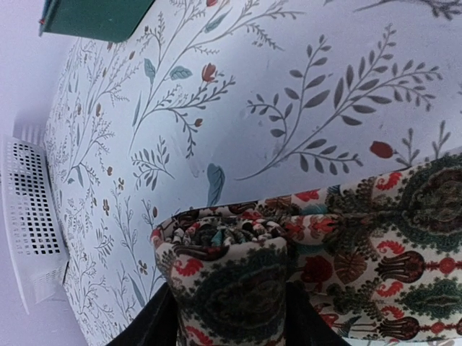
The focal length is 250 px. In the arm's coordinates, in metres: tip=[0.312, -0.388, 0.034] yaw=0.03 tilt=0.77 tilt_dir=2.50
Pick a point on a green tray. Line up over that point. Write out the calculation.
Green tray: at (111, 21)
Where the gripper would land: (229, 293)
Error right in the picture ≈ -0.123 m
Error up in the picture ≈ 0.178 m
Picture right, in the arm's axes = (cos(yaw), sin(yaw)) = (cos(0.03), sin(0.03)) = (1.000, 0.030)
Picture up, in the arm's axes = (-sin(yaw), cos(yaw)) = (-0.030, 1.000)
Move = error right * picture right + error up * picture up = -0.123 * (1.000, 0.030) + 0.178 * (-0.030, 1.000) = (-0.128, 0.174) m
Goal = tip + move = (0.312, -0.388) + (-0.128, 0.174) = (0.184, -0.214) m
Distance to move = sqrt((-0.128)^2 + 0.174^2) = 0.216 m
Lined up before the move (within 0.02 m)? 0.216 >= 0.02, so no
